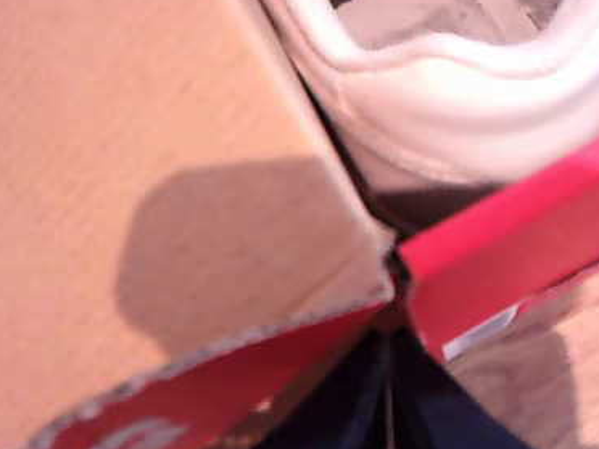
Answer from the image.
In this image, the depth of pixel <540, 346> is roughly 20.8cm.
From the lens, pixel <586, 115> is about 13.0cm away.
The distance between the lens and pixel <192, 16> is 11.7cm.
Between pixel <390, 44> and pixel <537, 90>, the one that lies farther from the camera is pixel <390, 44>.
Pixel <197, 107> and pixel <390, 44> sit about 11.0cm from each other.
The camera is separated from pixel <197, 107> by 11.6cm.
